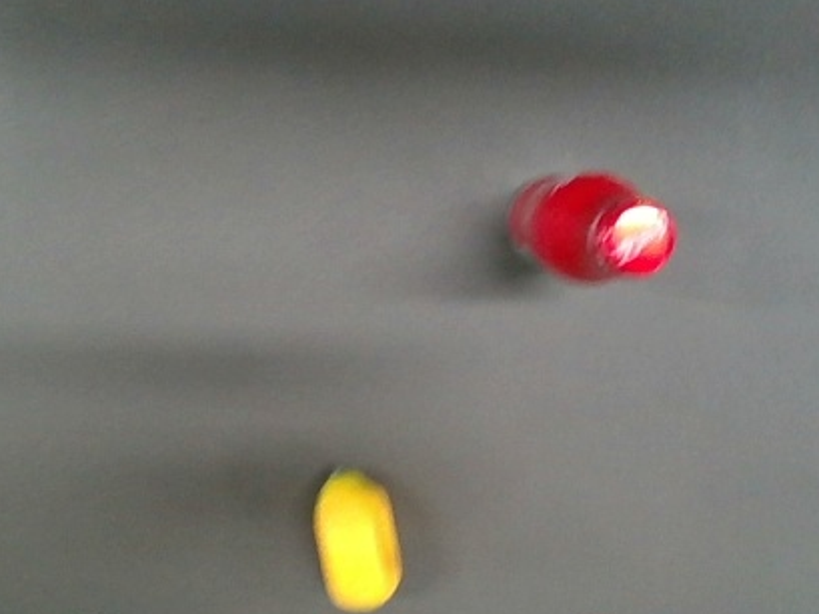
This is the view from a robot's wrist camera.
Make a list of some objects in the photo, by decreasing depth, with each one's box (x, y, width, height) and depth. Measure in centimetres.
yellow capsule-shaped object: [314, 470, 88, 142], 45.1 cm
red bottle: [509, 174, 168, 108], 30.4 cm

